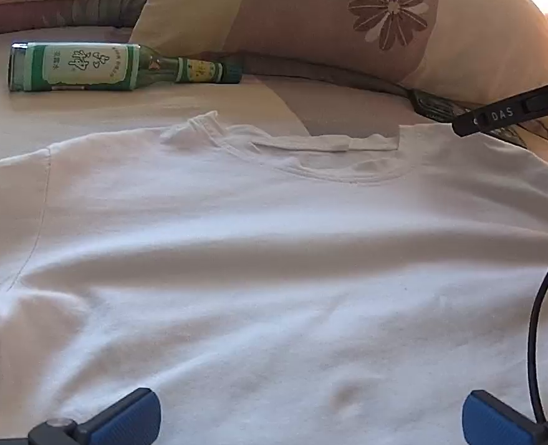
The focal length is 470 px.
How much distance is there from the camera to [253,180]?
318 millimetres

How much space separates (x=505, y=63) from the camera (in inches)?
22.89

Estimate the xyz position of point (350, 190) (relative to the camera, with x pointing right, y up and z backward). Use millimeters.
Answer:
(54, 23, -329)

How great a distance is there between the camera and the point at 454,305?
23.9cm

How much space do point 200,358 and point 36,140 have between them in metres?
0.240

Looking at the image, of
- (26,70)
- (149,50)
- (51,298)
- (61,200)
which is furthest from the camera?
(149,50)

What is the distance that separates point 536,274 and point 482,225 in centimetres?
5.6

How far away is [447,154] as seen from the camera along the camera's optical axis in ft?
1.337

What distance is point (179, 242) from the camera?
24.4 cm

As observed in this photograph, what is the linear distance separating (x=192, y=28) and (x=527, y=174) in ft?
1.239

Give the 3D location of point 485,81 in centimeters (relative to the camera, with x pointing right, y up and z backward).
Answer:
(29.2, 20.7, -58.9)

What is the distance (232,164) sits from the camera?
0.333 metres

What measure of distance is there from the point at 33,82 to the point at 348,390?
0.399 metres

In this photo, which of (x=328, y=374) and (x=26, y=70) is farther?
(x=26, y=70)

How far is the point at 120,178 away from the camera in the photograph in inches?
11.42

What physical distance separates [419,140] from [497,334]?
24.3cm

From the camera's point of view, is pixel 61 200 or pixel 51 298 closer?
pixel 51 298

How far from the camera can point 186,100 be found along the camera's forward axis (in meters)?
0.431

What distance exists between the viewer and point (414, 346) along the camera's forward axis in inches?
8.15

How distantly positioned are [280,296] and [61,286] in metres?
0.105

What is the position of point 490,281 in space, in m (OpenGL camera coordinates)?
(0.134, -0.034, -0.264)

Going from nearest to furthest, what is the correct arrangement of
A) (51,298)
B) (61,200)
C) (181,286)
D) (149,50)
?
(51,298), (181,286), (61,200), (149,50)

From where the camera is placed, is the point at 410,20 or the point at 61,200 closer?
the point at 61,200
